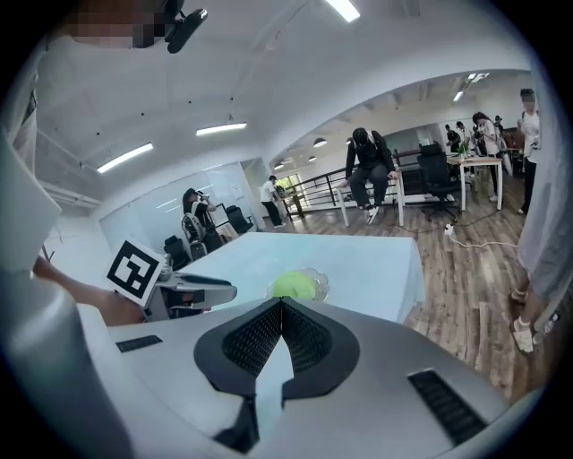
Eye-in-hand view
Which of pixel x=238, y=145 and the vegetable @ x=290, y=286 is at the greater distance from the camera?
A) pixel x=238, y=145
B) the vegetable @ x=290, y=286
A)

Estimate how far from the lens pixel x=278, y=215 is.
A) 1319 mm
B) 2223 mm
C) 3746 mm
C)

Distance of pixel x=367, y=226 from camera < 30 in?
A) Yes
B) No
B)

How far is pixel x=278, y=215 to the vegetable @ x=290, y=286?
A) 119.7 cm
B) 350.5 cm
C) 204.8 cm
B)

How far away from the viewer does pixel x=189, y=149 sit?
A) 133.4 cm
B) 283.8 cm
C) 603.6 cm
B)

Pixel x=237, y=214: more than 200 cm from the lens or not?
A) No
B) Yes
B)

